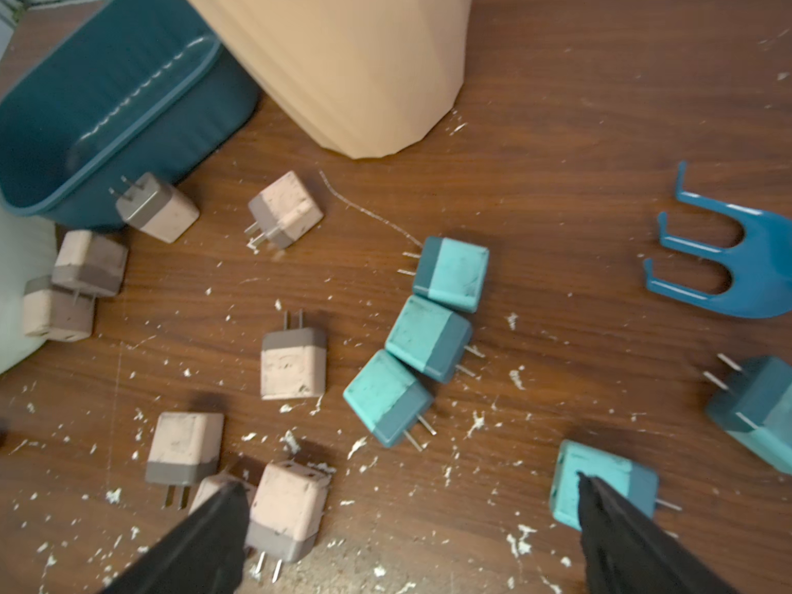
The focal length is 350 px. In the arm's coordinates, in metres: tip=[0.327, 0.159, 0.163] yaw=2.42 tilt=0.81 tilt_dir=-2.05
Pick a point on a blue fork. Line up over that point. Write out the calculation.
Blue fork: pixel (748, 266)
Spot straight below the gripper: (453, 459)
Gap right in the image ≈ 0.187 m
Gap up in the image ≈ 0.109 m
Image right, in the arm's axes = (cos(yaw), sin(yaw)) = (cos(2.42), sin(2.42)) = (-0.751, 0.661)
Image up, in the arm's axes = (-sin(yaw), cos(yaw)) = (-0.661, -0.751)
Move = gap right × image right + gap up × image up = 0.187 × (-0.751, 0.661) + 0.109 × (-0.661, -0.751) = (-0.212, 0.042) m
Target = tip + move = (0.327, 0.159) + (-0.212, 0.042) = (0.115, 0.201) m
Distance to move = √((-0.212)² + 0.042²) = 0.216 m
Lined up before the move (within 0.02 m)? 0.216 ≥ 0.02, so no
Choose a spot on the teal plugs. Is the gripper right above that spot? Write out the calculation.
Teal plugs: pixel (429, 336)
Spot straight below the gripper: (453, 459)
Gap right in the image ≈ -0.010 m
Gap up in the image ≈ 0.071 m
Image right, in the arm's axes = (cos(yaw), sin(yaw)) = (cos(2.42), sin(2.42)) = (-0.751, 0.661)
Image up, in the arm's axes = (-sin(yaw), cos(yaw)) = (-0.661, -0.751)
Move = gap right × image right + gap up × image up = -0.010 × (-0.751, 0.661) + 0.071 × (-0.661, -0.751) = (-0.039, -0.060) m
Target = tip + move = (0.327, 0.159) + (-0.039, -0.060) = (0.288, 0.099) m
Distance to move = √((-0.039)² + (-0.060)²) = 0.072 m
Lined up (within 0.02 m)? 0.072 ≥ 0.02, so no
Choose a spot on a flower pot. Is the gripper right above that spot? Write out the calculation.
Flower pot: pixel (345, 64)
Spot straight below the gripper: (453, 459)
Gap right in the image ≈ -0.044 m
Gap up in the image ≈ 0.210 m
Image right, in the arm's axes = (cos(yaw), sin(yaw)) = (cos(2.42), sin(2.42)) = (-0.751, 0.661)
Image up, in the arm's axes = (-sin(yaw), cos(yaw)) = (-0.661, -0.751)
Move = gap right × image right + gap up × image up = -0.044 × (-0.751, 0.661) + 0.210 × (-0.661, -0.751) = (-0.106, -0.187) m
Target = tip + move = (0.327, 0.159) + (-0.106, -0.187) = (0.221, -0.028) m
Distance to move = √((-0.106)² + (-0.187)²) = 0.215 m
Lined up (within 0.02 m)? 0.215 ≥ 0.02, so no
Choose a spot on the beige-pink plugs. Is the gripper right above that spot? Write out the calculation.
Beige-pink plugs: pixel (293, 368)
Spot straight below the gripper: (453, 459)
Gap right in the image ≈ -0.106 m
Gap up in the image ≈ 0.054 m
Image right, in the arm's axes = (cos(yaw), sin(yaw)) = (cos(2.42), sin(2.42)) = (-0.751, 0.661)
Image up, in the arm's axes = (-sin(yaw), cos(yaw)) = (-0.661, -0.751)
Move = gap right × image right + gap up × image up = -0.106 × (-0.751, 0.661) + 0.054 × (-0.661, -0.751) = (0.044, -0.111) m
Target = tip + move = (0.327, 0.159) + (0.044, -0.111) = (0.371, 0.048) m
Distance to move = √(0.044² + (-0.111)²) = 0.119 m
Lined up (within 0.02 m)? 0.119 ≥ 0.02, so no
